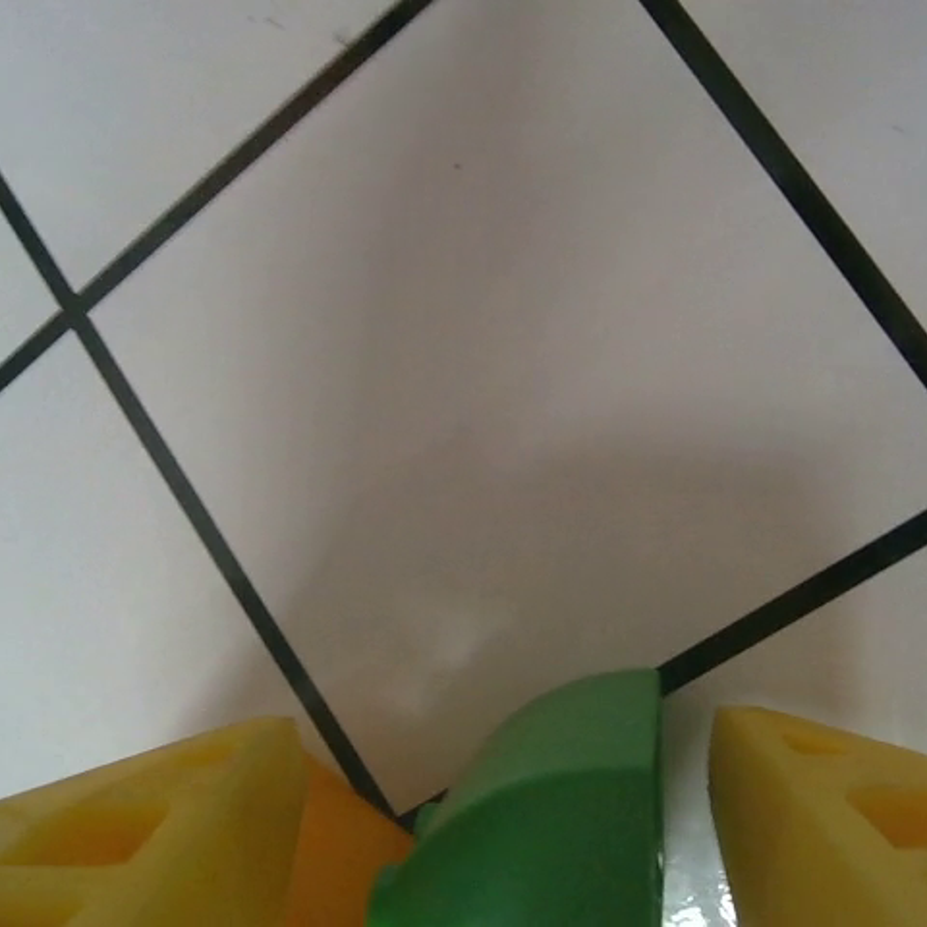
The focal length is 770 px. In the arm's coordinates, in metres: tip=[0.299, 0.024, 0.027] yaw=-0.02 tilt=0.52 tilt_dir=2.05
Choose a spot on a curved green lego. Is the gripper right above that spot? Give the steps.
Curved green lego: at (545, 839)
Where the gripper would land: (505, 749)
Error right in the image ≈ 0.009 m
Error up in the image ≈ -0.002 m
Image right, in the arm's axes = (cos(yaw), sin(yaw)) = (cos(-0.02), sin(-0.02)) = (1.000, -0.020)
Image up, in the arm's axes = (-sin(yaw), cos(yaw)) = (0.020, 1.000)
Move = error right × image right + error up × image up = 0.009 × (1.000, -0.020) + (-0.002) × (0.020, 1.000) = (0.009, -0.002) m
Goal = tip + move = (0.299, 0.024) + (0.009, -0.002) = (0.308, 0.022) m
Distance to move = √(0.009² + (-0.002)²) = 0.009 m
Lined up (within 0.02 m)? 0.009 < 0.02, so yes
